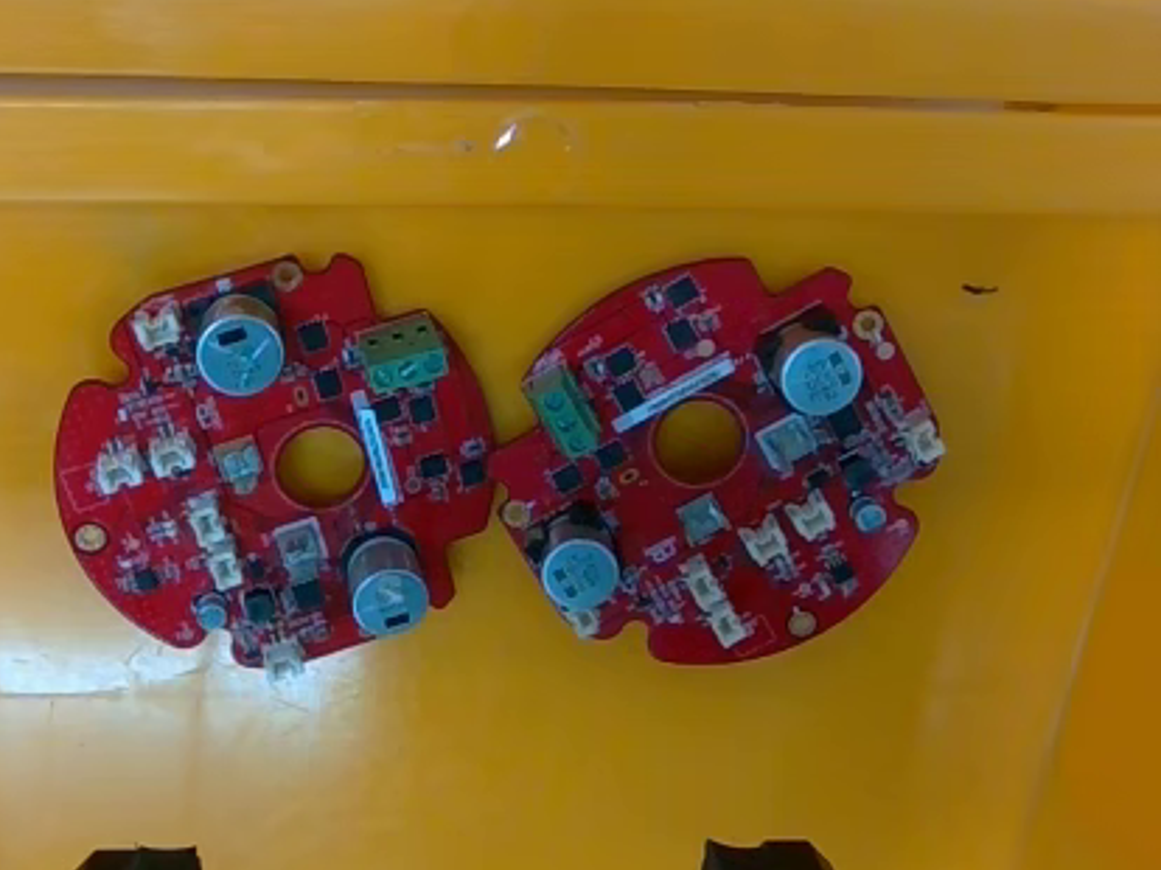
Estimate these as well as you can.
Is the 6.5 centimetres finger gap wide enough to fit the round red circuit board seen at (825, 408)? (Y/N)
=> N.
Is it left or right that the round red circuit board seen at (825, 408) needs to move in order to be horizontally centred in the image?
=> Left.
